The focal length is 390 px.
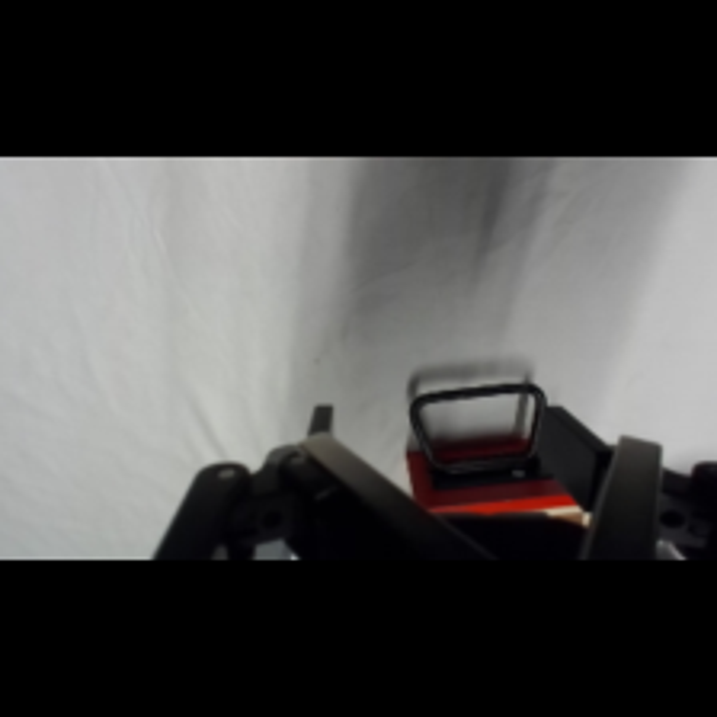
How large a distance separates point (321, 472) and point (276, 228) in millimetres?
235

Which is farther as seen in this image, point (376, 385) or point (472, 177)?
point (376, 385)

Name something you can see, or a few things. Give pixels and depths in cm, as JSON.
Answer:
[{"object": "black handle", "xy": [475, 414], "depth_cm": 33.9}]

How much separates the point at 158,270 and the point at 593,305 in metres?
0.342

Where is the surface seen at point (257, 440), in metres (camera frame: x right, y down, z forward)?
(-0.092, 0.069, 0.349)

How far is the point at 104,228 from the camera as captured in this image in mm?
291

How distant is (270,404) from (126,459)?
14.7 centimetres

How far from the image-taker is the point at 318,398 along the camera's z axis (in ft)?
1.097

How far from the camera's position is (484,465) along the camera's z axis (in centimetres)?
32.0

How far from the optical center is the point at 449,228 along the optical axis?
28.8 centimetres

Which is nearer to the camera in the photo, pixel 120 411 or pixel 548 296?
pixel 548 296

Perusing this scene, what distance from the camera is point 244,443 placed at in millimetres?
349

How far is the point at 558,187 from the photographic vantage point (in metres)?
0.278

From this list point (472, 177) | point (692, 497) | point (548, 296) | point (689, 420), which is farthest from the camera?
point (689, 420)

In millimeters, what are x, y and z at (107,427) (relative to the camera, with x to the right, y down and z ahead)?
(-225, 57, 345)

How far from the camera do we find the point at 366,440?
348mm

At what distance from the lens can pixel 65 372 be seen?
1.077 feet
